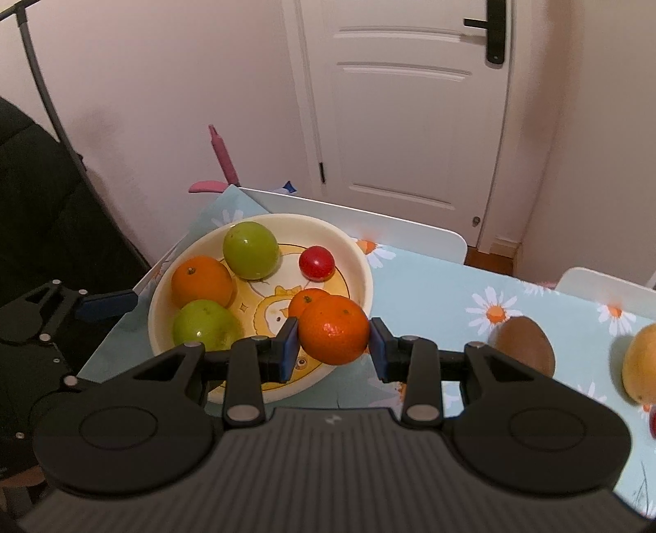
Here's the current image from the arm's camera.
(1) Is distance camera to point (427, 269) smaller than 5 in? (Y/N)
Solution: N.
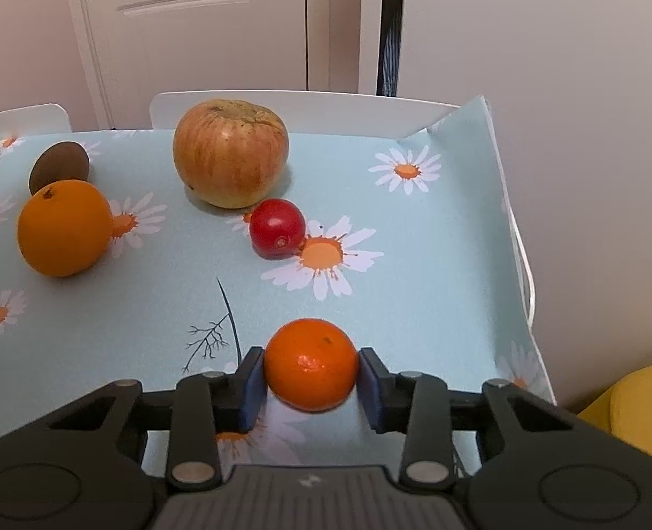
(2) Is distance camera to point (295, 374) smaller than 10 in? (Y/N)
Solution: Y.
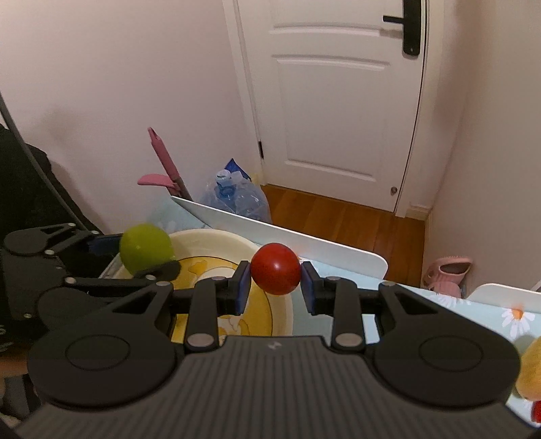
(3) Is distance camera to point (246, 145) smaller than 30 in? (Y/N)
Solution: N.
